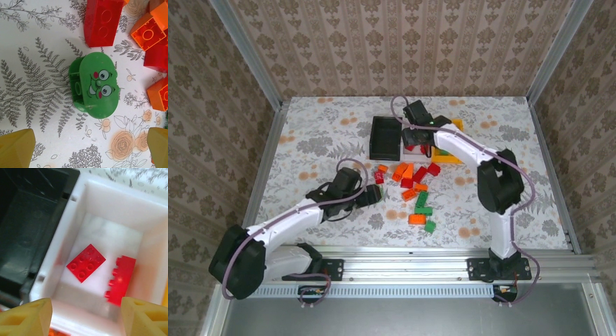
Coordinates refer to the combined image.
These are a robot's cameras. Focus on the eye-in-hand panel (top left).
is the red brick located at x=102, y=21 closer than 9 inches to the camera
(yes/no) yes
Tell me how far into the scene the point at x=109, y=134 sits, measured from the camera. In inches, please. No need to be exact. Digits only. 7
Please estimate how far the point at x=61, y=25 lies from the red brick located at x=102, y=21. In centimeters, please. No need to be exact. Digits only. 4
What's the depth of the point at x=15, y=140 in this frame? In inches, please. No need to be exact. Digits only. 3
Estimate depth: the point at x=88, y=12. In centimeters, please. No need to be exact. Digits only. 14
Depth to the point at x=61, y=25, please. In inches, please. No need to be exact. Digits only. 6
